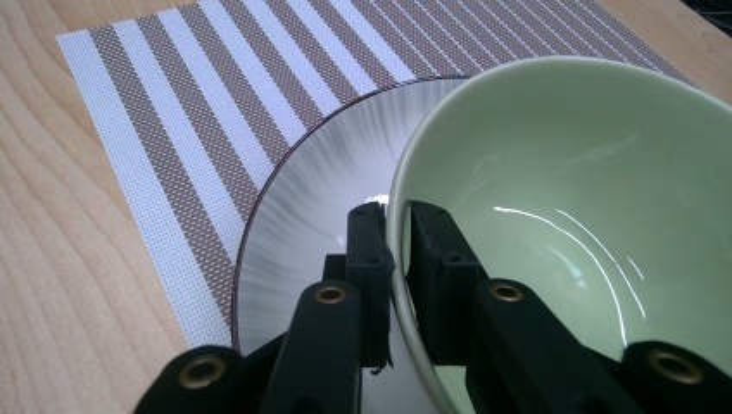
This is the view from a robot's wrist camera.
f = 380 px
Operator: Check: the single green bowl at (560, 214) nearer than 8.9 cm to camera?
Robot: Nope.
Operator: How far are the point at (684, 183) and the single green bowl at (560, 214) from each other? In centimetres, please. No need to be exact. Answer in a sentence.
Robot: The actual distance between the point at (684, 183) and the single green bowl at (560, 214) is close to 5 cm.
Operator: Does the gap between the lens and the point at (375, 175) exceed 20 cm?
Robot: Nope.
